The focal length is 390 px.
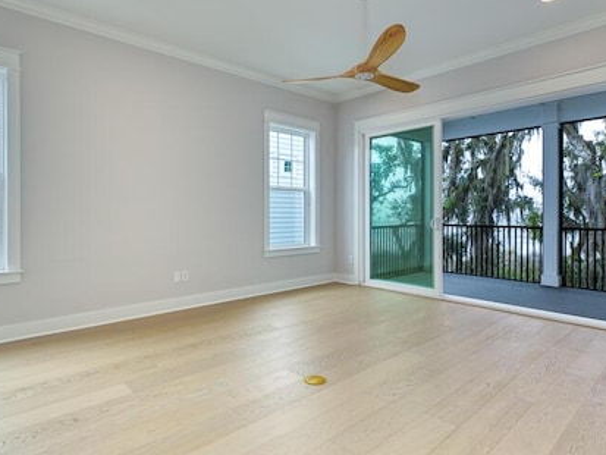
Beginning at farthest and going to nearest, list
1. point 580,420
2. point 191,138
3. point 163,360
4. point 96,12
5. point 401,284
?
point 401,284 > point 191,138 > point 96,12 > point 163,360 > point 580,420

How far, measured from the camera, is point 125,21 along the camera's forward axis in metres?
3.54

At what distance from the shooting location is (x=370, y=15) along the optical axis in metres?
3.39

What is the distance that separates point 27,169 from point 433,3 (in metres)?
3.71

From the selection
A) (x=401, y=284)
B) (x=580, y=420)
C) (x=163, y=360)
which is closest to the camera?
(x=580, y=420)

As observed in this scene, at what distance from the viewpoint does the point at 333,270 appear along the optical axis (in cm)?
595

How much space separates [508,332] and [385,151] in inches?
113

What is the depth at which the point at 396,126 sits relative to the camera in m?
5.08

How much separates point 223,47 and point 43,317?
10.3 feet

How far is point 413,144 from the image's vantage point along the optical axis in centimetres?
503

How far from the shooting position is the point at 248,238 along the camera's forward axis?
4.85 metres

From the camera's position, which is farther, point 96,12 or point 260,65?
point 260,65

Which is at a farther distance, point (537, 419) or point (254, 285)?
point (254, 285)

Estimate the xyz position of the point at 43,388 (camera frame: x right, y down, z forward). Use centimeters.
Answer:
(-158, 97, 240)

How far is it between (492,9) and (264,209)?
320 centimetres

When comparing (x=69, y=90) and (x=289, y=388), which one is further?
(x=69, y=90)

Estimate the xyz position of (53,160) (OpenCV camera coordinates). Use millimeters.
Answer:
(-2194, -593, 3411)

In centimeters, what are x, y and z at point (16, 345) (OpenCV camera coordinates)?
(-228, 94, 314)

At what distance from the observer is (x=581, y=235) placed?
230 inches

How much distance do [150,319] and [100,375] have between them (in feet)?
4.35

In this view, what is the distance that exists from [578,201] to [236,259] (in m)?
5.37

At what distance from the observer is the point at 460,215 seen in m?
7.59

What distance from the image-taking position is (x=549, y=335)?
3.34m
